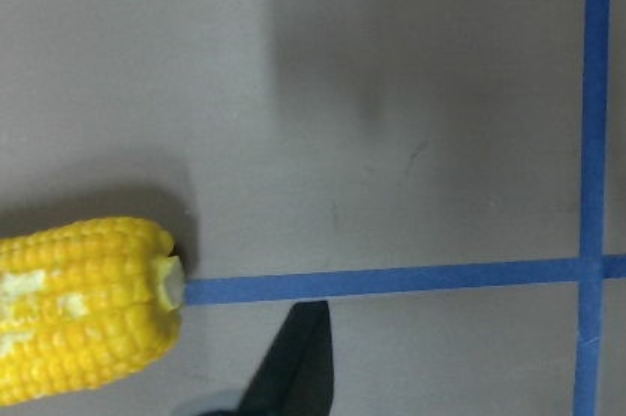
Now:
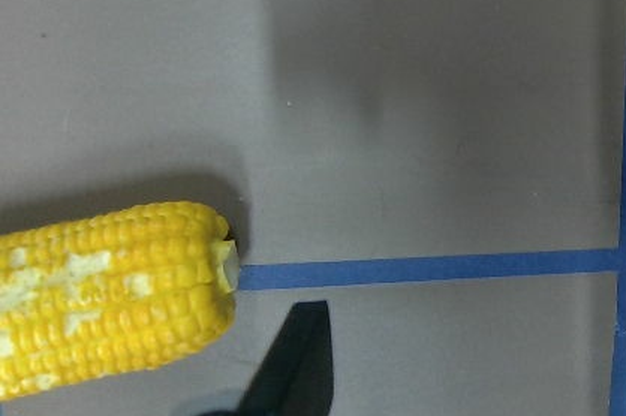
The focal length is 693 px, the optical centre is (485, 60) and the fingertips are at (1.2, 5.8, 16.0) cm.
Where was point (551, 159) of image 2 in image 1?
[509, 168]
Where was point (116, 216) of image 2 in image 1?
[54, 233]
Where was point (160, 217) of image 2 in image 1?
[98, 235]
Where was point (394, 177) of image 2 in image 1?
[347, 188]
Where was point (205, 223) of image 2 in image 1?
[146, 240]
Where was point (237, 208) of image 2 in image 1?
[184, 222]
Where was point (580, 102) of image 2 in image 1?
[537, 110]
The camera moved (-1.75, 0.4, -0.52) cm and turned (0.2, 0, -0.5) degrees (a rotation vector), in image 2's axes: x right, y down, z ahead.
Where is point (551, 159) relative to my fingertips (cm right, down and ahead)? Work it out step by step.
Match in image 1: (509, 168)
Lens distortion: small
With the camera's turn undone = (509, 168) rotated by (-0.2, 0, 0.5) degrees = (508, 171)
Parallax in x = 508 - 551 = -43 px
Pixels from centre = 508 - 485 = 23 px
Depth = (focal length * move right - pixels from centre * move ahead) / parallax = (693 * (-1.75) - 23 * (-0.52)) / (-43) = (-1212.75 - (-11.96)) / (-43) = -1200.79 / (-43) = 27.9 cm
Right of the camera = (x - centre x) * depth / focal length = (551 - 485) * 27.9 / 693 = 2.7 cm
Down from the camera = (y - centre y) * depth / focal length = (159 - 60) * 27.9 / 693 = 4.0 cm
From the fingertips = (right, down, depth) - fingertips = (2.7, 4.0, 27.9) - (1.2, 5.8, 16.0) = (1.5, -1.8, 11.9) cm
Would the fingertips close on that exact spot? no
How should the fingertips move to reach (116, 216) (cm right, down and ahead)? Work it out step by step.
Match in image 1: (54, 233)
Lens distortion: small
With the camera's turn undone = (54, 233) rotated by (-0.2, 0, 0.5) degrees = (52, 232)
Parallax in x = 52 - 116 = -64 px
Pixels from centre = 52 - 485 = -433 px
Depth = (focal length * move right - pixels from centre * move ahead) / parallax = (693 * (-1.75) - (-433) * (-0.52)) / (-64) = (-1212.75 - 225.16) / (-64) = -1437.91 / (-64) = 22.5 cm
Right of the camera = (x - centre x) * depth / focal length = (116 - 485) * 22.5 / 693 = -12.0 cm
Down from the camera = (y - centre y) * depth / focal length = (216 - 60) * 22.5 / 693 = 5.1 cm
From the fingertips = (right, down, depth) - fingertips = (-12.0, 5.1, 22.5) - (1.2, 5.8, 16.0) = (-13.2, -0.7, 6.5) cm
Would the fingertips close on that exact spot? no
